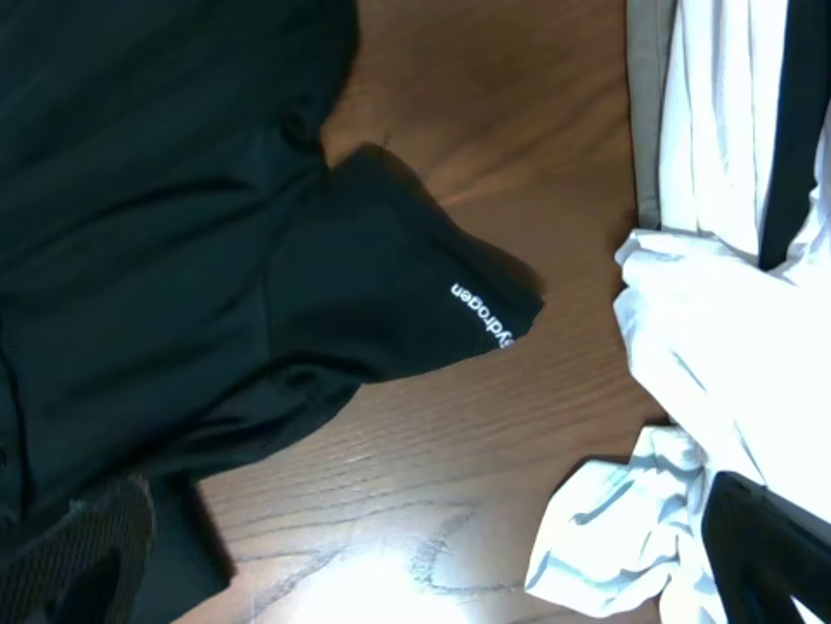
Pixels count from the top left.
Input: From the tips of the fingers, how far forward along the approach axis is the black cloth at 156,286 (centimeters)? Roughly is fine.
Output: 25
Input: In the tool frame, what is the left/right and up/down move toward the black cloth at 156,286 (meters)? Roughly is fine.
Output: left: 0.17; down: 0.06
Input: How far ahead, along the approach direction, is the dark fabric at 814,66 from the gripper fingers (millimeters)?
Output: 270
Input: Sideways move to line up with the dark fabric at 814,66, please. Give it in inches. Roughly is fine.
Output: right: 9
